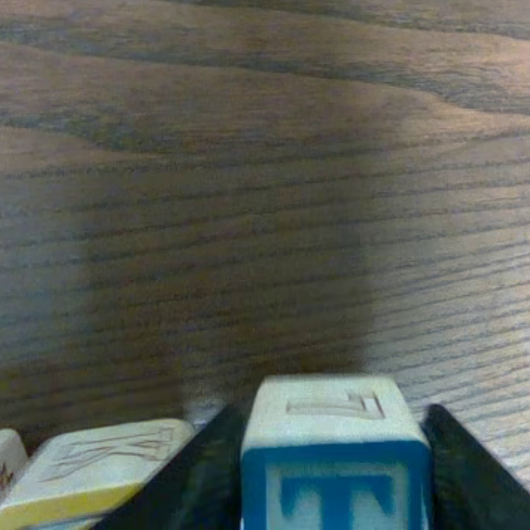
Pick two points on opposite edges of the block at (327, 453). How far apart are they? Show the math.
Real size ≈ 2.8 cm
Edge pixels: (241, 453), (429, 453)
Size in pixels = 429 − 241 = 188 px
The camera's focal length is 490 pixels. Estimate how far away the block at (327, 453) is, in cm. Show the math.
Depth = focal length × real size ÷ size in pixels = 490 × 2.8 ÷ 188 = 7.3 cm
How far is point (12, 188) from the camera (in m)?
0.10
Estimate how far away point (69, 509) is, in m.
0.08
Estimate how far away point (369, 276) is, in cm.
12.1
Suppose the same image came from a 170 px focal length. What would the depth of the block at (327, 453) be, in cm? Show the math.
Depth = focal length × real size ÷ size in pixels = 170 × 2.8 ÷ 188 = 2.5 cm
